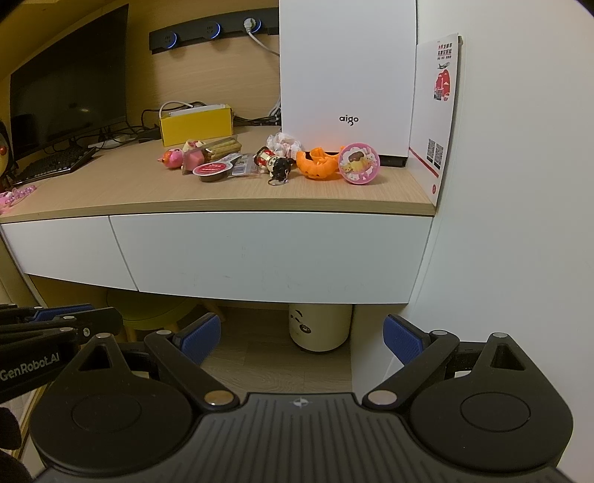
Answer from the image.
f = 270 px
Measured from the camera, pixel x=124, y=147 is 0.680 m away.
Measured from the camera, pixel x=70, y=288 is 0.648 m away.
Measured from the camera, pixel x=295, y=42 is 0.330 m away.
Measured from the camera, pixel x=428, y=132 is 0.316 m away.
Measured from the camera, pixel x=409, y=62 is 0.328 m away.
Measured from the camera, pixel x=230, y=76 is 0.682 m away.
